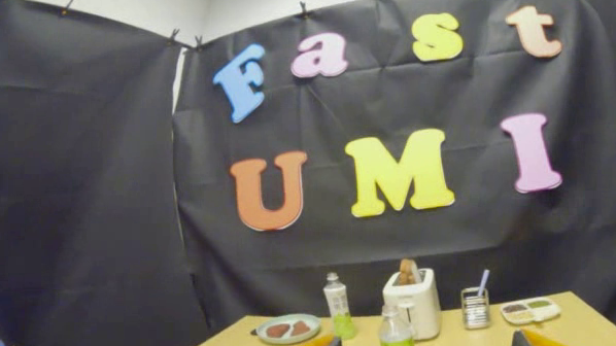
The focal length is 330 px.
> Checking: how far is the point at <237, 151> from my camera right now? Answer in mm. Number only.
1320
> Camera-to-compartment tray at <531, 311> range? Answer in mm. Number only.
635
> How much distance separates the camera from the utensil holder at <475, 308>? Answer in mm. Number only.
693
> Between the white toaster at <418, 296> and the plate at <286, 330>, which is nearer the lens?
white toaster
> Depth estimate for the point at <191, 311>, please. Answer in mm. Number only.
1244
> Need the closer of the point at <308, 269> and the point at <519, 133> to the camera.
point at <519, 133>
